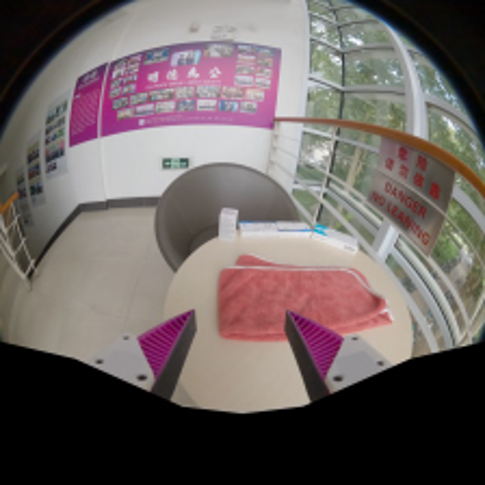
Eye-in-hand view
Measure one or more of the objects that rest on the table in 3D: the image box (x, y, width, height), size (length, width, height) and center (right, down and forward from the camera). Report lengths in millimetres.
red towel: [219, 255, 173, 87], [363, 183, 30], [136, 107, 349] mm

